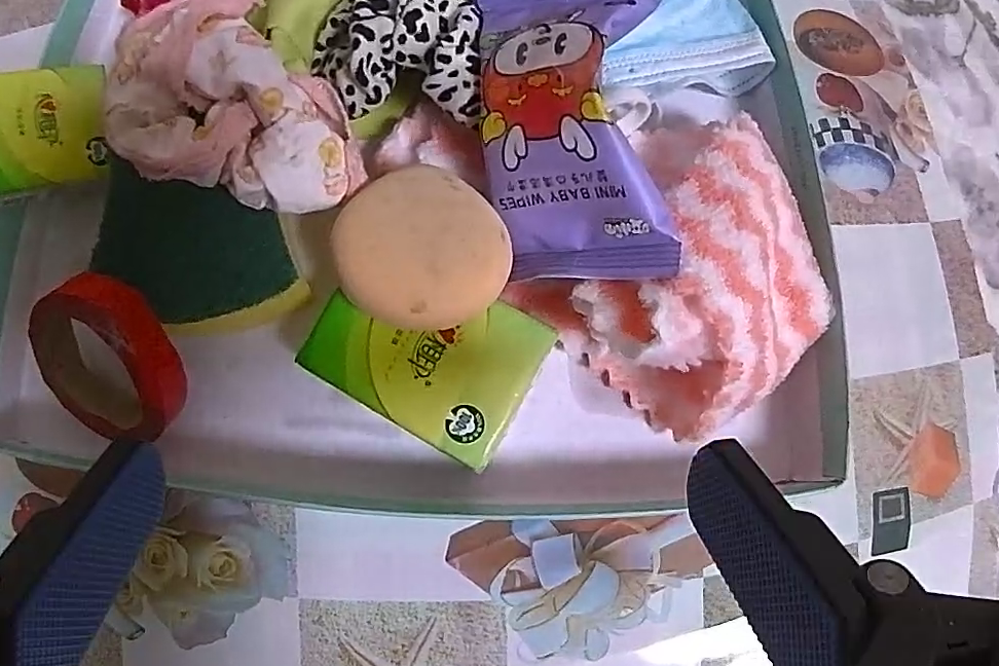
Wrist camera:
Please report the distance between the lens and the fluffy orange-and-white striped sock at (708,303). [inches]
6.0 in
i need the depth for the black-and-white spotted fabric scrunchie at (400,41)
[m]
0.189 m
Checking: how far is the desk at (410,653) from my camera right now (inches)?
6.8 in
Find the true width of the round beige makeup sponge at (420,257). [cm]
4.9 cm
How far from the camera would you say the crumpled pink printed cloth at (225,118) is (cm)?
17.2 cm
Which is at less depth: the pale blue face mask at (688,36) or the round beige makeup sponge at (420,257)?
the round beige makeup sponge
